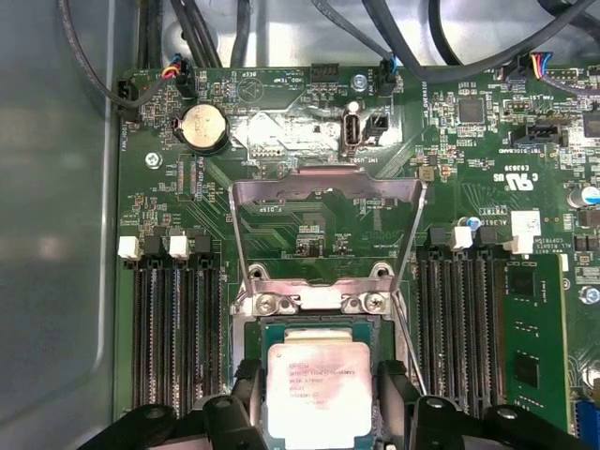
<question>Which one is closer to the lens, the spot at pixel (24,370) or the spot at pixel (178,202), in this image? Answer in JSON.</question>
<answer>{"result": "spot at pixel (24,370)"}</answer>
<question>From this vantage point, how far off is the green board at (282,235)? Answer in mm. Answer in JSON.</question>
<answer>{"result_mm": 166}</answer>
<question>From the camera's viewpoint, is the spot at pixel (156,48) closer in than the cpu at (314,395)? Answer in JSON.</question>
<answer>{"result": false}</answer>
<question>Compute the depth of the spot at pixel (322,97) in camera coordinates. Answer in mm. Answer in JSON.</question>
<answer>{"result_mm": 172}</answer>
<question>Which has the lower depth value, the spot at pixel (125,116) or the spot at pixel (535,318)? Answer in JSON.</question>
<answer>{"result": "spot at pixel (535,318)"}</answer>
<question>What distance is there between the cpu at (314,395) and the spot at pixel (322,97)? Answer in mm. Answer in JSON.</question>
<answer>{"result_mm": 131}</answer>
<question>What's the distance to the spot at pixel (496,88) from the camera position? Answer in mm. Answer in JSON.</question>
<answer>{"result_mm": 173}</answer>
